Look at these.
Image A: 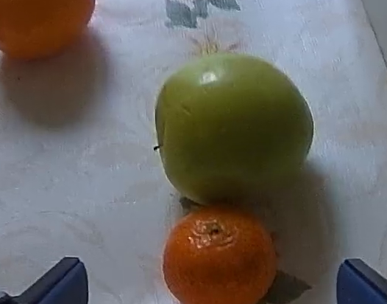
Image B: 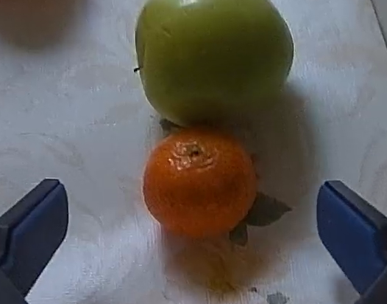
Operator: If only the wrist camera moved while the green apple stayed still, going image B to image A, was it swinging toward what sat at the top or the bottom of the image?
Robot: the top
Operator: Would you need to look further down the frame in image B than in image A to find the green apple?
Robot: no
